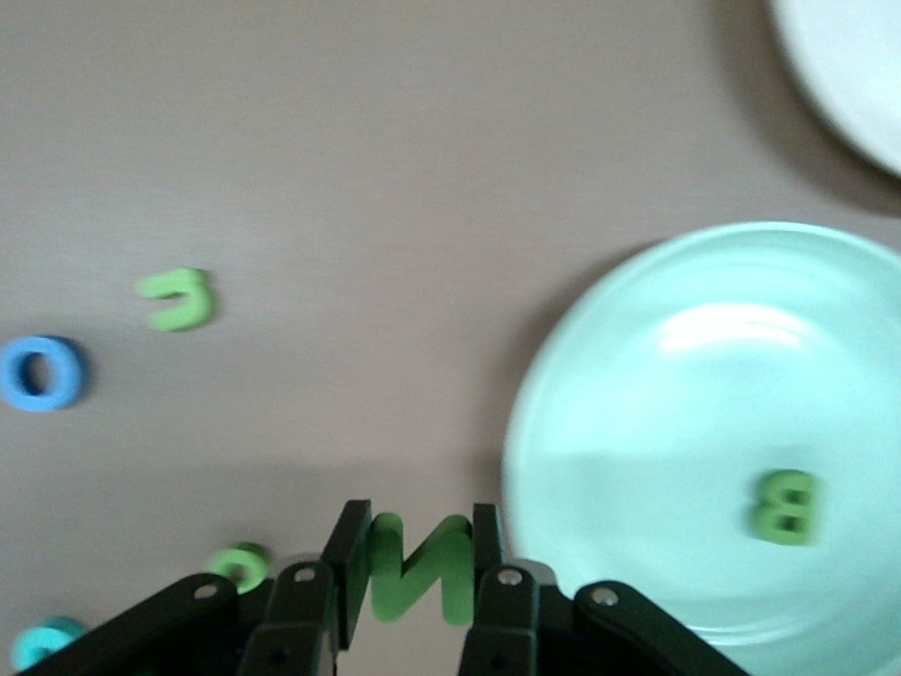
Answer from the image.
### Tell me the width of the green holed letter at pixel (x=783, y=517) in the real world.
About 0.022 meters

### i need the depth for the plate at pixel (x=701, y=457)
About 0.231 meters

### What's the camera's distance to the green holed letter at pixel (x=783, y=517)?
About 0.231 meters

